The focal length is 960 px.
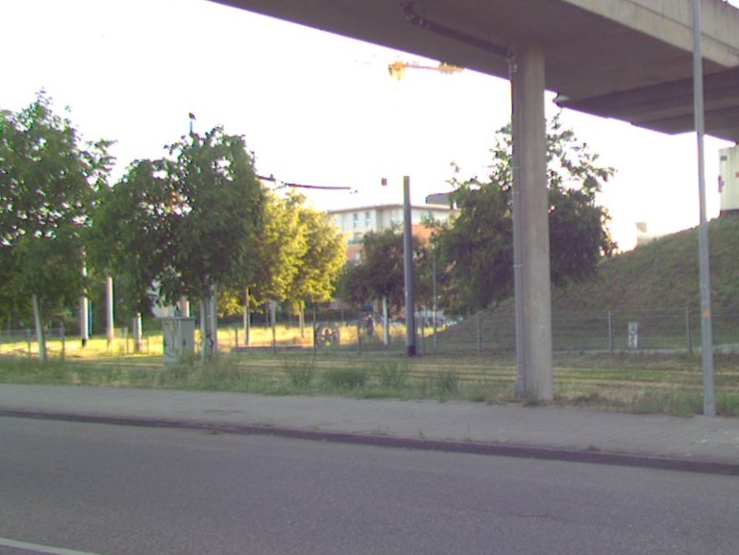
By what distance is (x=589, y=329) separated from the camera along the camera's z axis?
40085 millimetres

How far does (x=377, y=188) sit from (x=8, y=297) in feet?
37.6

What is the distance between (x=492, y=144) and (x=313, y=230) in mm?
26016

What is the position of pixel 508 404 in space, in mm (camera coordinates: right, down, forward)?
(2245, 1969, 15140)

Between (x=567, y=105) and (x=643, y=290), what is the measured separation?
869 inches

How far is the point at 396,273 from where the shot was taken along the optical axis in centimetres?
4033

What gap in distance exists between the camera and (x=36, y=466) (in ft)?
35.4

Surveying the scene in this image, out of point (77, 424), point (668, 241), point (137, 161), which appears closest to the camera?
point (77, 424)

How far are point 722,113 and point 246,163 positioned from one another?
37.4 ft

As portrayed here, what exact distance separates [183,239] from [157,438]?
923cm

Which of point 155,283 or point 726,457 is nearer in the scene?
point 726,457

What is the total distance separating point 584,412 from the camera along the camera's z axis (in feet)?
45.0

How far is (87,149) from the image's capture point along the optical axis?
29876mm

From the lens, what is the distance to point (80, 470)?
10379 mm

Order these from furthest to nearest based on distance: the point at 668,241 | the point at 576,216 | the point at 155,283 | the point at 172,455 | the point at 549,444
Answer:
1. the point at 668,241
2. the point at 576,216
3. the point at 155,283
4. the point at 172,455
5. the point at 549,444

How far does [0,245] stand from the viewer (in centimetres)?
3030

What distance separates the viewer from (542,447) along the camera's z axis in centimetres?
1070

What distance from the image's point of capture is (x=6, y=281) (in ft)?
96.2

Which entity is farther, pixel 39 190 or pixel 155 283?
pixel 39 190

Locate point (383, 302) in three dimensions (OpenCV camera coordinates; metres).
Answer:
(0.66, 1.02, 39.74)

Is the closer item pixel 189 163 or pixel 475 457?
pixel 475 457

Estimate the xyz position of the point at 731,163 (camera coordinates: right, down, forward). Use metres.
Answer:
(17.33, -5.29, 44.33)

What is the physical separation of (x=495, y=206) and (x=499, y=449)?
2298 cm
